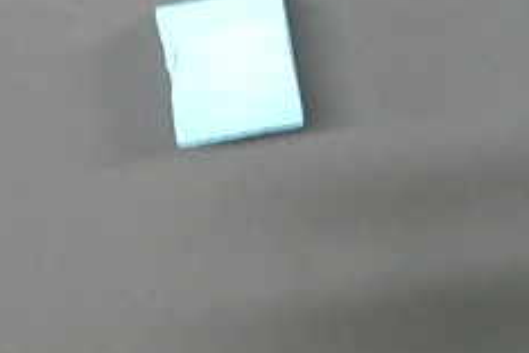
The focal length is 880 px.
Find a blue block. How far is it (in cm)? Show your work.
Location: (229, 44)
Edge pixels: (170, 76), (293, 55)
Apparent size = √((293 - 170)² + (76 - 55)²) = 125 px
Physical size ≈ 5.6 cm
Distance = focal length × physical size / apparent size = 880 × 5.6 / 125 = 39.4 cm
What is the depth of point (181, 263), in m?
0.478
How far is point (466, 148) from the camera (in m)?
0.459
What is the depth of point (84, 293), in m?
0.483
